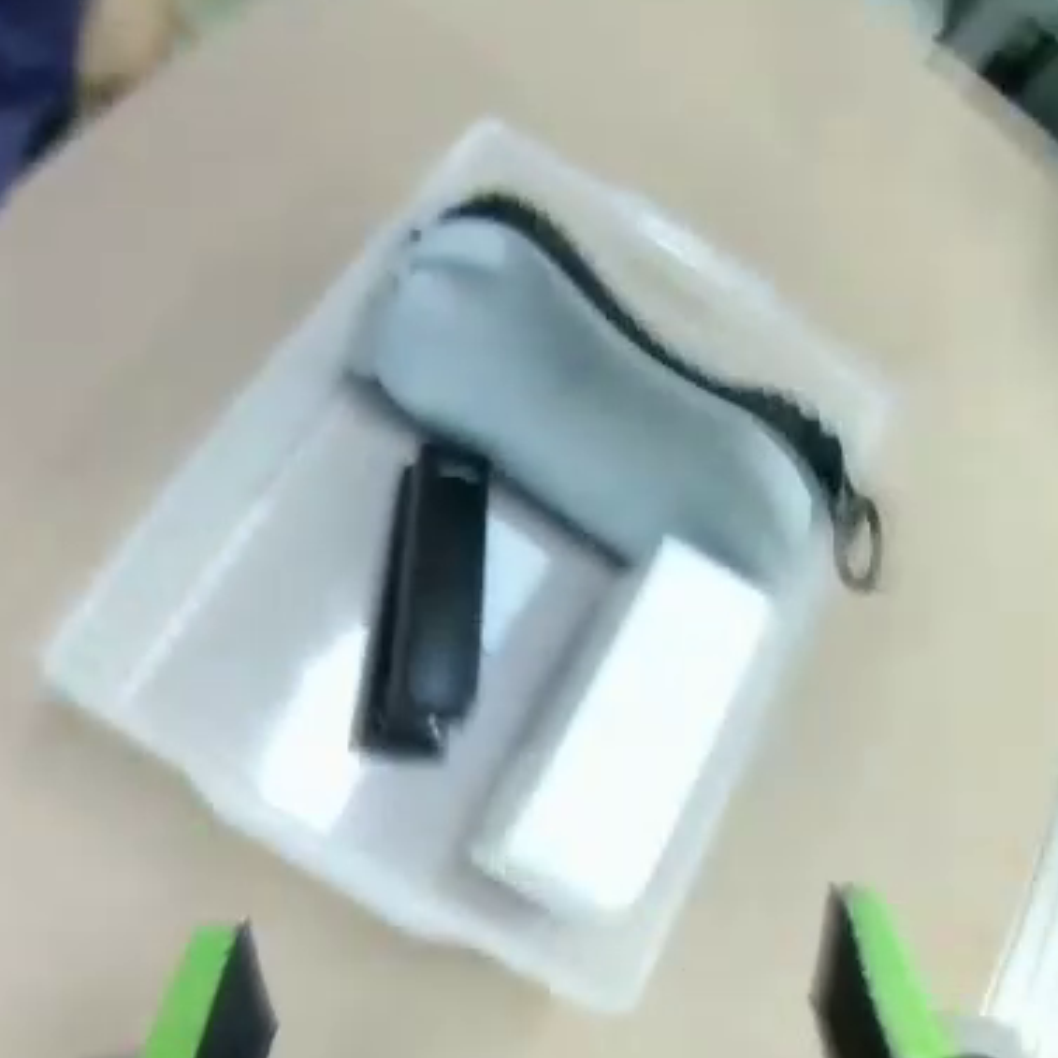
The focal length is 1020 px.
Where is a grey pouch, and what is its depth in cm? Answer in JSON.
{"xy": [500, 343], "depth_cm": 37.4}
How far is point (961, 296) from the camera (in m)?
0.562
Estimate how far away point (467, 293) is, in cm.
36.7
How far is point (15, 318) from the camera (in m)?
0.391
